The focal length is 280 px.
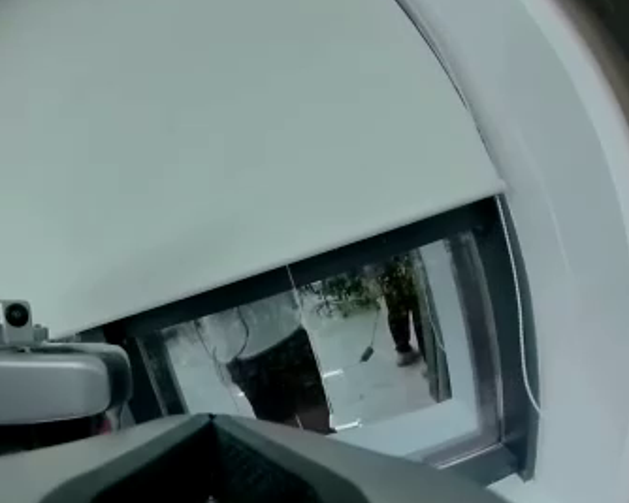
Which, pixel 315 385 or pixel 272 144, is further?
pixel 315 385

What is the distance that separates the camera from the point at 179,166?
1.702 ft

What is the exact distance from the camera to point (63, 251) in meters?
0.487

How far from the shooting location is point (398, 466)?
6.6 cm

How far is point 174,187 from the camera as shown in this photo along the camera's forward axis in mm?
517

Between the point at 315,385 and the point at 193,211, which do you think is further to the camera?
the point at 315,385

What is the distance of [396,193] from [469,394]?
62.3 centimetres

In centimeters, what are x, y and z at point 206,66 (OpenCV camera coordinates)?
(-20.6, -40.8, 53.7)

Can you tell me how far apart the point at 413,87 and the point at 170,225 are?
0.567m

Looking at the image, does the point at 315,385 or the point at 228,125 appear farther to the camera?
the point at 315,385

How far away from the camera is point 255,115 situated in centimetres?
53.5

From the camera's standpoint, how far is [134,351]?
0.577 meters

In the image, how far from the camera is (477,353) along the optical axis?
737mm

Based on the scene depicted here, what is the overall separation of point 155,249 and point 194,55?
44.6 cm

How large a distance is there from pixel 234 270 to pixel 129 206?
270 mm

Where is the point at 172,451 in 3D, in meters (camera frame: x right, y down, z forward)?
(-0.039, 0.062, 0.067)

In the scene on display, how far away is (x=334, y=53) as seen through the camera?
56.2 cm

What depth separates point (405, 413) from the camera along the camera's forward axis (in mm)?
749

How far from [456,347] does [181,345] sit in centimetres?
74.3

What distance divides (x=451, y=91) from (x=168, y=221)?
633 millimetres

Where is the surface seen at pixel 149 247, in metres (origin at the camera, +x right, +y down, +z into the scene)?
(-0.326, -0.013, 0.506)
